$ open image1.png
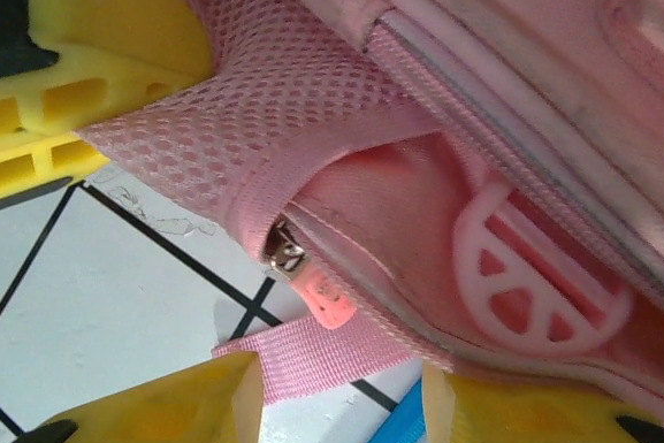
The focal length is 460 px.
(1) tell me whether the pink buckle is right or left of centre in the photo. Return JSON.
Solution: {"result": "right"}
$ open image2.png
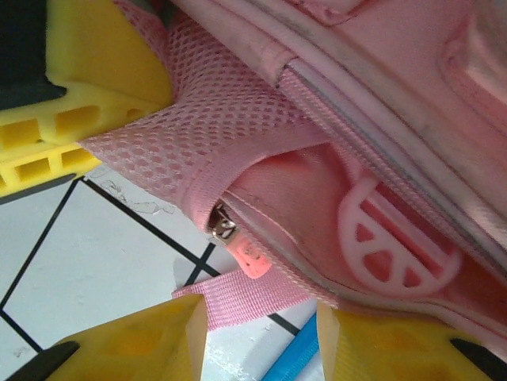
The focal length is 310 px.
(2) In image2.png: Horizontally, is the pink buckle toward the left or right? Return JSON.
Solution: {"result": "right"}
